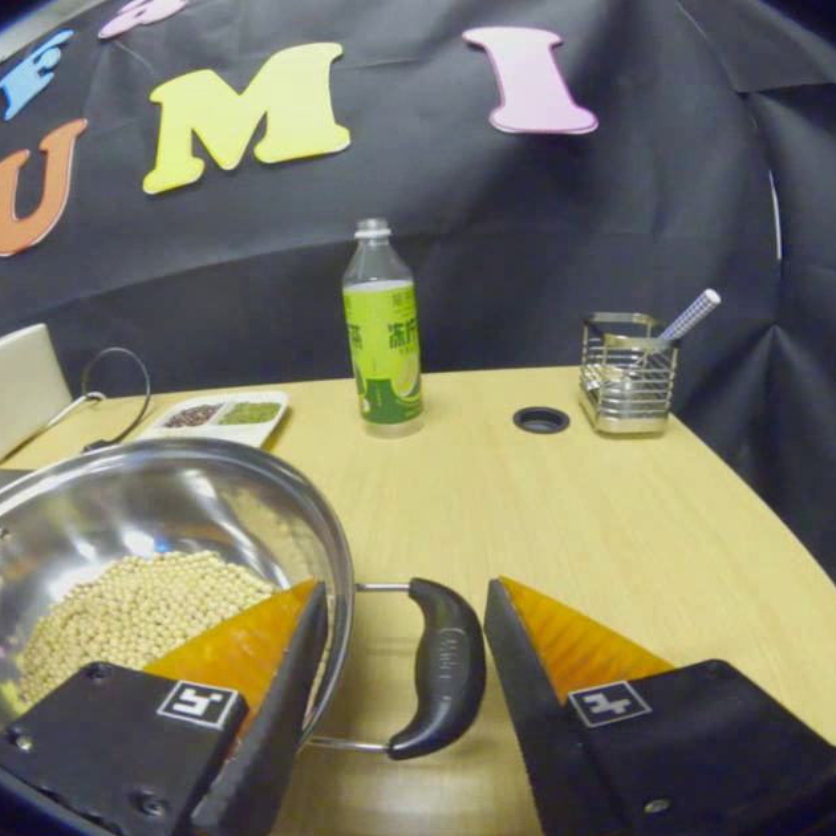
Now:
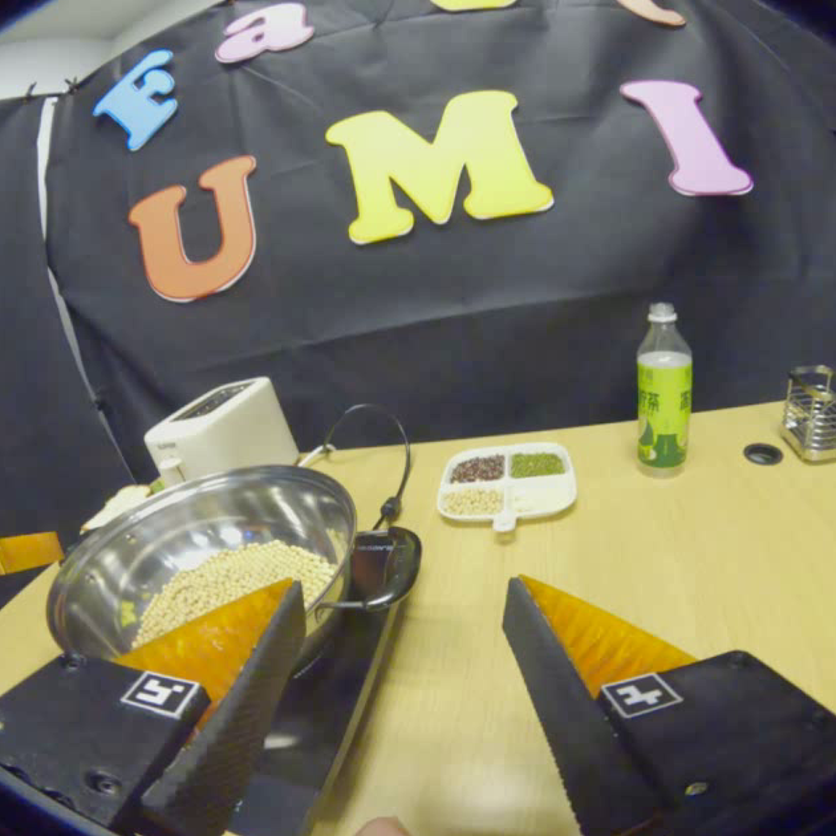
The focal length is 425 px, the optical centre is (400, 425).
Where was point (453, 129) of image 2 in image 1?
[266, 80]
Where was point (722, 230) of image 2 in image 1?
[552, 174]
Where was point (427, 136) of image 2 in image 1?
[239, 87]
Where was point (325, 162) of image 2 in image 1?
[143, 119]
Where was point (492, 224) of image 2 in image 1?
[281, 169]
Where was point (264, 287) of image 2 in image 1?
[68, 240]
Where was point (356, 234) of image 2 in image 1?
[149, 184]
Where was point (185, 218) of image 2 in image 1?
[21, 178]
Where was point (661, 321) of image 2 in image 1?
[369, 237]
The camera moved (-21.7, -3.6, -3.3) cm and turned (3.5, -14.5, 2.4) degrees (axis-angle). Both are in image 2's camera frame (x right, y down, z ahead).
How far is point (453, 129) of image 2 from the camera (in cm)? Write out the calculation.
In image 1: (266, 80)
Lens distortion: too large to triangulate
Depth ≈ 56.7 cm
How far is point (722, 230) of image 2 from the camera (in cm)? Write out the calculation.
In image 1: (552, 174)
Lens distortion: too large to triangulate
Depth ≈ 49.4 cm
